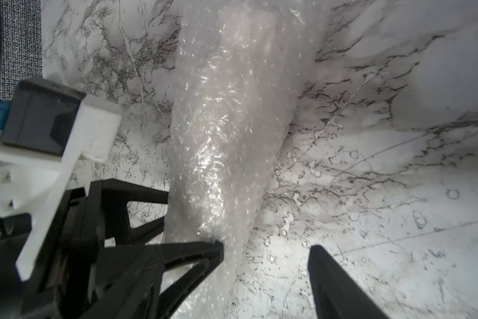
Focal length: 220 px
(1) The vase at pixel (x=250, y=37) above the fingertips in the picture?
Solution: Yes.
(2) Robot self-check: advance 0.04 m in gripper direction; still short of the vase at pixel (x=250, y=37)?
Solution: Yes.
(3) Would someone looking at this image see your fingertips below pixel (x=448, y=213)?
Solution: Yes.
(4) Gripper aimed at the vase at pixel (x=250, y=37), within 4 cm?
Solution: No.
